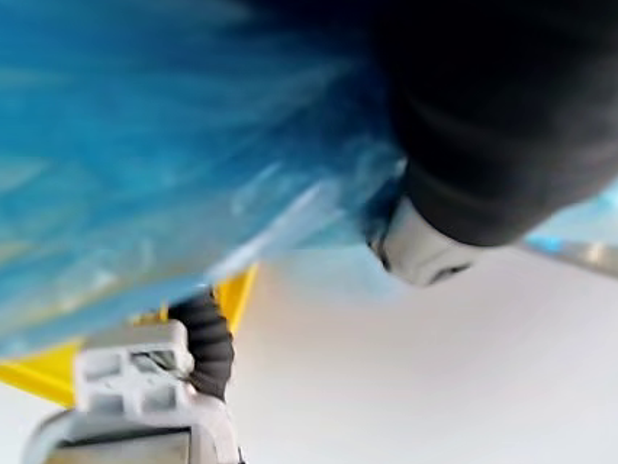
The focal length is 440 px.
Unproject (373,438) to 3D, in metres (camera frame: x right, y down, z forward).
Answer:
(0.053, 0.167, 0.349)

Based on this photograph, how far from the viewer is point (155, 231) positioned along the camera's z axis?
89 mm

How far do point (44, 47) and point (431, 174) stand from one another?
0.07 meters

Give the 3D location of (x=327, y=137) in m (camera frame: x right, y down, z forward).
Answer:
(0.004, -0.018, 0.084)

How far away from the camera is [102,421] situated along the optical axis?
0.483ft

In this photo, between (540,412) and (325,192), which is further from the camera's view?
(540,412)

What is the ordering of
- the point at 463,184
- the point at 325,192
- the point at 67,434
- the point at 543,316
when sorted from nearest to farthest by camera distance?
the point at 463,184
the point at 325,192
the point at 67,434
the point at 543,316

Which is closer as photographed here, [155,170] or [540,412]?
[155,170]

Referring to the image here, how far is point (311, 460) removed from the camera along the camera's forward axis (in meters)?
0.36

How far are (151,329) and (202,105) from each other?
0.10 m

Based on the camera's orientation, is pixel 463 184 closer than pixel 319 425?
Yes

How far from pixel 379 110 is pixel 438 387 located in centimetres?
29.8

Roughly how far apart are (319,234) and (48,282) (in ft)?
0.19

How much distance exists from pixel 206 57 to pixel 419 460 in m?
0.37

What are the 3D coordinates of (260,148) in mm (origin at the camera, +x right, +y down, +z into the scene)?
(-9, -16, 83)

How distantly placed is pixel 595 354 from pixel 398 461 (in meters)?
0.17

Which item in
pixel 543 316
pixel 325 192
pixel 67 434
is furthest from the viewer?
pixel 543 316

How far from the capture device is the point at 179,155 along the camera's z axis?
8.1 centimetres

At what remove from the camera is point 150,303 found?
10.4cm

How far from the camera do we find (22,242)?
0.268 ft

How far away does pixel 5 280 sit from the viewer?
8.7cm

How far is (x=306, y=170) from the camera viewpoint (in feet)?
0.28

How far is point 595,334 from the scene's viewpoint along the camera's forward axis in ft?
1.00
